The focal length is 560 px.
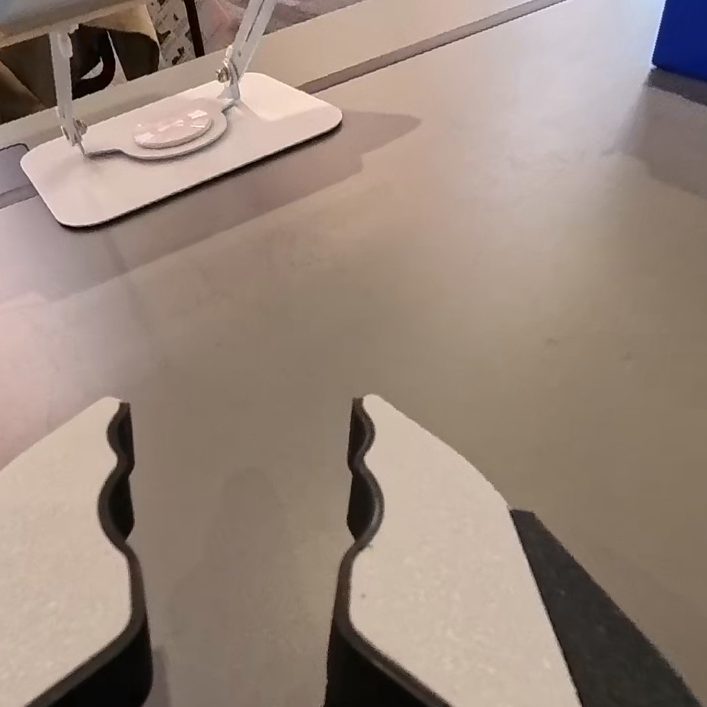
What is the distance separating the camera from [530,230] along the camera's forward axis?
1.089 feet

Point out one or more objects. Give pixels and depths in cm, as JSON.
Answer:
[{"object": "bare matte grey table", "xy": [517, 353], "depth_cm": 26.1}, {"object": "white stand", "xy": [179, 151], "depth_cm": 41.8}]

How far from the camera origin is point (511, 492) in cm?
20.6

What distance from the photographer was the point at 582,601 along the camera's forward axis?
7.8 cm

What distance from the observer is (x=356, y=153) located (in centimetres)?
41.4

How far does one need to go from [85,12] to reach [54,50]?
5.7 centimetres

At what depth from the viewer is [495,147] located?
1.333 ft

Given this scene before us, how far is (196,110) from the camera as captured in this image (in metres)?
0.457

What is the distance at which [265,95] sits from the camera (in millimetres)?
498

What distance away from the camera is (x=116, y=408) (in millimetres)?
110

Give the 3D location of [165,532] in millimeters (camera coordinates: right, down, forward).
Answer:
(-71, 68, 191)

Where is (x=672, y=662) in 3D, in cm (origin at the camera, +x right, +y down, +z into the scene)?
(8.7, 8.9, 16.4)
